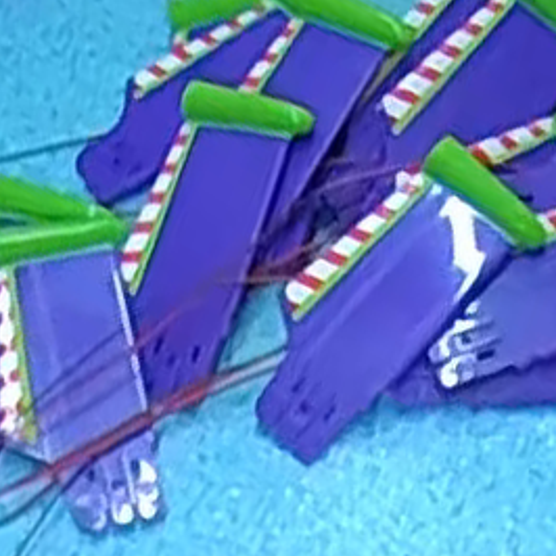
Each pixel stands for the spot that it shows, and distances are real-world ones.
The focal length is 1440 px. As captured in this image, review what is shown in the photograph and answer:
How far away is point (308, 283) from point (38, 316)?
0.07 meters

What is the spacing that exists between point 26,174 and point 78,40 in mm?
58

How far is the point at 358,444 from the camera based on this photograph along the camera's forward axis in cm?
37.8

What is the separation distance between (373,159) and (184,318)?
0.07 metres

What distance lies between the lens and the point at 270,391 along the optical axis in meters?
0.38

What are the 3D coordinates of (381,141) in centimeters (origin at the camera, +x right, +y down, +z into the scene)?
(2.9, -3.8, 40.4)

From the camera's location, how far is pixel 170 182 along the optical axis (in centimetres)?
40.7

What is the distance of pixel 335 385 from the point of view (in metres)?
0.38

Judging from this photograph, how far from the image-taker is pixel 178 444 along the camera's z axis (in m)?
0.38

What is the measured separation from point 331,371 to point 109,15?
157 mm

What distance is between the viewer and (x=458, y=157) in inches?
14.98

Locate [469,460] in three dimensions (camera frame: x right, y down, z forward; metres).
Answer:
(0.050, 0.048, 0.374)

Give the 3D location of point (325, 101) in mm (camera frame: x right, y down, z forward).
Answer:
(13, -49, 404)

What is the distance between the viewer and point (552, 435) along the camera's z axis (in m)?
0.38

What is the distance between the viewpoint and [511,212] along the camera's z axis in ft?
1.25

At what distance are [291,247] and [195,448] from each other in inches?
2.41

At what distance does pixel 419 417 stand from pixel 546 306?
45 mm

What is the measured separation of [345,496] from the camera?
1.213 ft
